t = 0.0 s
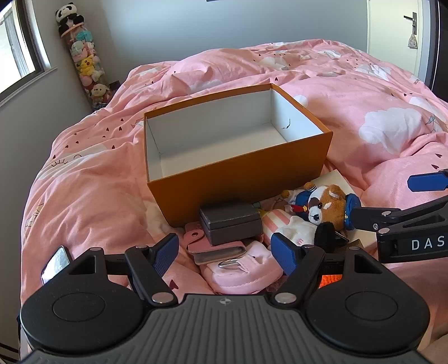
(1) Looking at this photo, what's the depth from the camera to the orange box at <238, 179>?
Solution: Approximately 0.305 metres.
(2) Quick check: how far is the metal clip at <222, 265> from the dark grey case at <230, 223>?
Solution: Approximately 0.054 metres.
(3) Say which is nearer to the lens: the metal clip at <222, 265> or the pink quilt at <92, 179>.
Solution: The metal clip.
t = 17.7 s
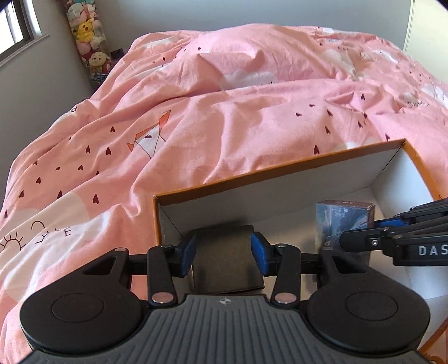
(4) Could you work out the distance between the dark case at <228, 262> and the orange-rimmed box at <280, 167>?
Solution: Approximately 0.098 metres.
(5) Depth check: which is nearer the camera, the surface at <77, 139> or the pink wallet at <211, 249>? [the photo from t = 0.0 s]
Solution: The pink wallet at <211, 249>.
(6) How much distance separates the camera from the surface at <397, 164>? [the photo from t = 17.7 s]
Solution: Approximately 0.207 metres.
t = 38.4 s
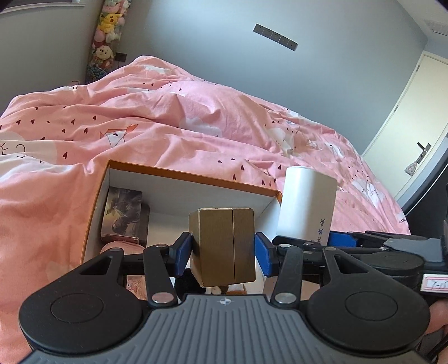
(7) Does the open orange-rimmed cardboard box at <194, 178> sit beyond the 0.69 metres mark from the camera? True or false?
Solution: False.
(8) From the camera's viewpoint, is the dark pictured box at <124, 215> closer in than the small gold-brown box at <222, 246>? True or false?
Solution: False.
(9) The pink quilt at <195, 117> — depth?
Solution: Approximately 0.622 metres.
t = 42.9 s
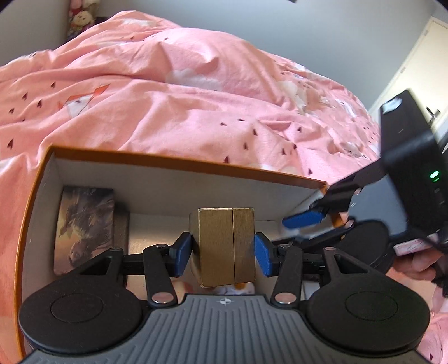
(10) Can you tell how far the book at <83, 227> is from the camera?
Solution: Approximately 0.156 metres.
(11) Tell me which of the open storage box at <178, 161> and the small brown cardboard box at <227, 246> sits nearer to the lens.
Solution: The small brown cardboard box.
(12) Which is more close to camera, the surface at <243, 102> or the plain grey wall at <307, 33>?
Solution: The surface at <243, 102>.
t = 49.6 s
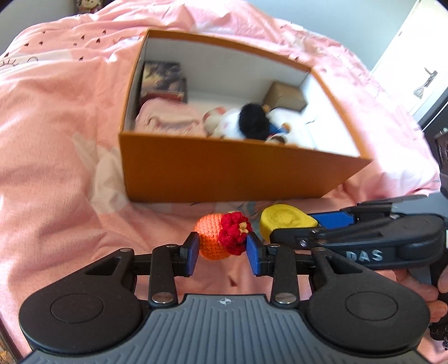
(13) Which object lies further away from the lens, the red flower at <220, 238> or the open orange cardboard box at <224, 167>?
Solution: The open orange cardboard box.
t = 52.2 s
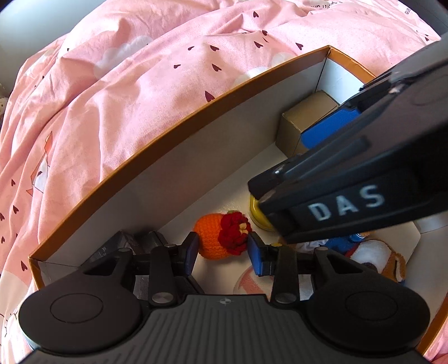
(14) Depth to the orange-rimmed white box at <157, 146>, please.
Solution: Approximately 0.114 metres.
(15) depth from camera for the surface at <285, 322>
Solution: Approximately 0.050 metres.
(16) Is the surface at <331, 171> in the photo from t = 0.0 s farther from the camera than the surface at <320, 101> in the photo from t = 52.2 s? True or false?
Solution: True.
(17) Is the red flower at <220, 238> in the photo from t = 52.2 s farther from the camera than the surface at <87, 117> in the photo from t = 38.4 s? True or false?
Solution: False.
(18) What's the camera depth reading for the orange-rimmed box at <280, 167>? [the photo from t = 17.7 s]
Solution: Approximately 0.171 metres.
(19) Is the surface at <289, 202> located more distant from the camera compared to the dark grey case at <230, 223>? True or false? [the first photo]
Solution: True.
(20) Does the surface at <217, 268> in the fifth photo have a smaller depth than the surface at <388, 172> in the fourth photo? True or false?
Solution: False.
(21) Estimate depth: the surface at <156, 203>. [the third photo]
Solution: Approximately 0.351 metres.
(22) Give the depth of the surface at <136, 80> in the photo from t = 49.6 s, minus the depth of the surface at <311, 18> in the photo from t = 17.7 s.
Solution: -1.076 metres.
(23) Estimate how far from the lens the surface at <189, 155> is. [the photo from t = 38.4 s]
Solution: Approximately 0.508 metres.
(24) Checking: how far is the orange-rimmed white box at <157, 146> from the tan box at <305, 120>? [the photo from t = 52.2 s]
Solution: Approximately 0.132 metres.
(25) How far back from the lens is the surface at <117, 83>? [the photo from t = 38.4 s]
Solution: Approximately 0.648 metres.
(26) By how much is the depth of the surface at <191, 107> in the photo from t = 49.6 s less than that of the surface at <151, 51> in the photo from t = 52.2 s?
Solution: 0.064 metres.
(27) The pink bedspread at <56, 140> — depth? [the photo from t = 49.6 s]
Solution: Approximately 0.133 metres.
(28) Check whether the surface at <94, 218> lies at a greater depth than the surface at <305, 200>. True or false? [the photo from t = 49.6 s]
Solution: False.
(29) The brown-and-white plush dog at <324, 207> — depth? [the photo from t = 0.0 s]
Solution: Approximately 0.249 metres.
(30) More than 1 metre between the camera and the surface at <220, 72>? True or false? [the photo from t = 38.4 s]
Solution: True.
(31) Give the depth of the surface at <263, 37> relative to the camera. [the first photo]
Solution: Approximately 1.700 metres.
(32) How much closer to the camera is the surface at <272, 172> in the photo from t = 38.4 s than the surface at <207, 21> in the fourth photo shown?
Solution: 0.739 metres.
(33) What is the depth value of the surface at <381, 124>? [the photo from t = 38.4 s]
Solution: Approximately 2.010 metres.
